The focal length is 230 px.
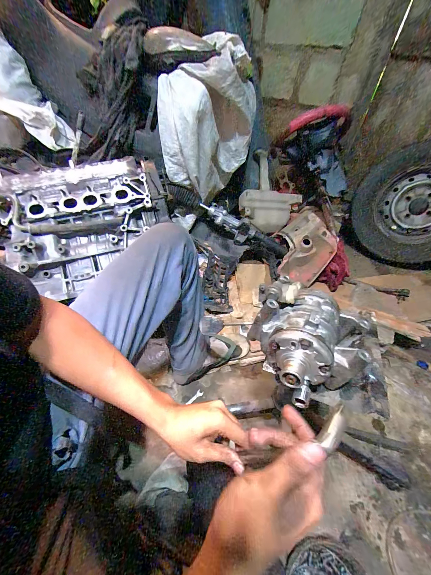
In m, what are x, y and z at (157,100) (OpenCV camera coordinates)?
(-0.213, -0.678, 0.846)

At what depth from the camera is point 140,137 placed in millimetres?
995

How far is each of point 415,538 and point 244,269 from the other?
2.926 feet

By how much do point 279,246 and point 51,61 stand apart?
122.6 centimetres

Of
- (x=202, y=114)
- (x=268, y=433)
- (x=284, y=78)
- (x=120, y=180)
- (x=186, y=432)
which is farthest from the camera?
(x=284, y=78)

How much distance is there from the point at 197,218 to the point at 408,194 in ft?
3.31

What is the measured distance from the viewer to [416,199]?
1115 mm

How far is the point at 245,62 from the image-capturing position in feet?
2.67

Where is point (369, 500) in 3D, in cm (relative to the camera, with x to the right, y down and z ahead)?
(38.9, 54.1, 58.6)

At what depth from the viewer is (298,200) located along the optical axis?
1112mm

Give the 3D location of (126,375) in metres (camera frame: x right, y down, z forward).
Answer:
(-0.134, 0.132, 0.343)

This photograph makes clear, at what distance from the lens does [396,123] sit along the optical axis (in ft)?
3.43

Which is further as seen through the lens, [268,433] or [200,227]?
[200,227]

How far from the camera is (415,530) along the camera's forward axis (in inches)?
21.47

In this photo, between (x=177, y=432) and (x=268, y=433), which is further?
(x=177, y=432)

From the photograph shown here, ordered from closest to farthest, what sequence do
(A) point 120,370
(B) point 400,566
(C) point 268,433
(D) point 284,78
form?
(C) point 268,433, (A) point 120,370, (B) point 400,566, (D) point 284,78

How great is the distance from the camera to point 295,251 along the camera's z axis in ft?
3.38

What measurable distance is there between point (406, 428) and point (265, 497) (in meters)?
0.80

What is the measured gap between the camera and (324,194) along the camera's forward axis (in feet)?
3.75

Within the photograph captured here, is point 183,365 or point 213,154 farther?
point 213,154

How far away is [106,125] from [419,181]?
1447 mm

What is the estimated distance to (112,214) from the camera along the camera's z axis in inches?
30.07

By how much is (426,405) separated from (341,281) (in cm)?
52.2
